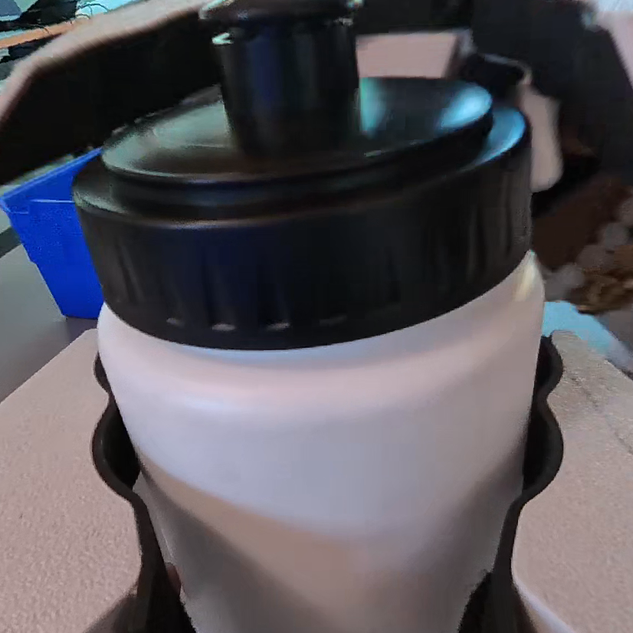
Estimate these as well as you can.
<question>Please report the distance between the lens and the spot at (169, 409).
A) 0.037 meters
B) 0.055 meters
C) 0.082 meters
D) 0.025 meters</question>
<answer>C</answer>
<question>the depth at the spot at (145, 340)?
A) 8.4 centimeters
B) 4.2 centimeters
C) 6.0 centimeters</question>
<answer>A</answer>
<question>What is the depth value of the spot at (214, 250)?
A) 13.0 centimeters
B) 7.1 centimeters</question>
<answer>B</answer>
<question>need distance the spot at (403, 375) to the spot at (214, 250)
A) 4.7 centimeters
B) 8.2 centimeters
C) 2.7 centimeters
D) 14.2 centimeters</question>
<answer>C</answer>
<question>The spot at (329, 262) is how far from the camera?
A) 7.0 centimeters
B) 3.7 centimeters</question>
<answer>A</answer>
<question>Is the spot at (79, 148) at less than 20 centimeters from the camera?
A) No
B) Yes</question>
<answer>B</answer>
